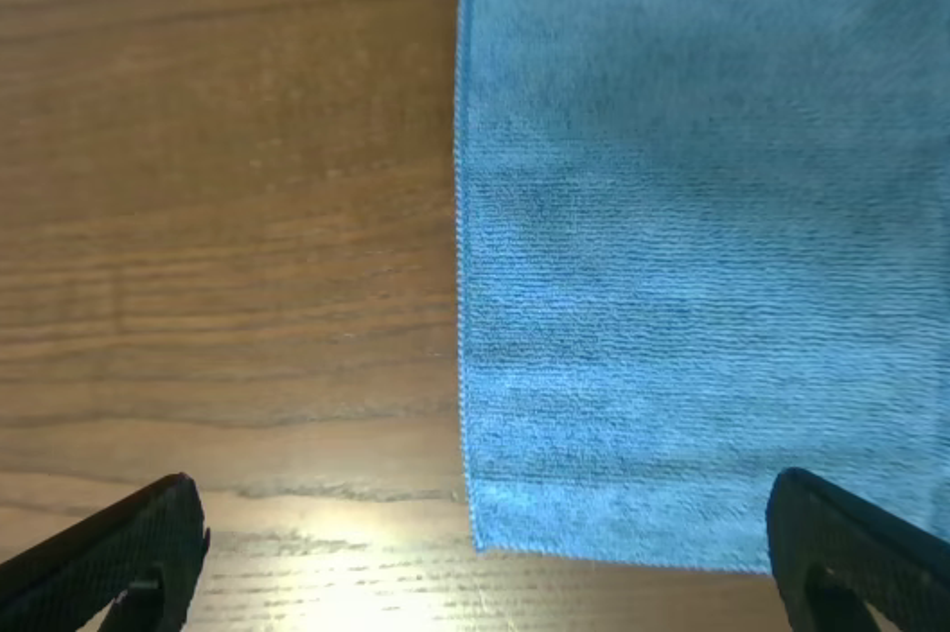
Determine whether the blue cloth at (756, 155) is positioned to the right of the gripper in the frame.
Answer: yes
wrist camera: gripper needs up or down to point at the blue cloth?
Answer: up
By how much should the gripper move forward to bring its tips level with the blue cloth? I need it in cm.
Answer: 11.6 centimeters
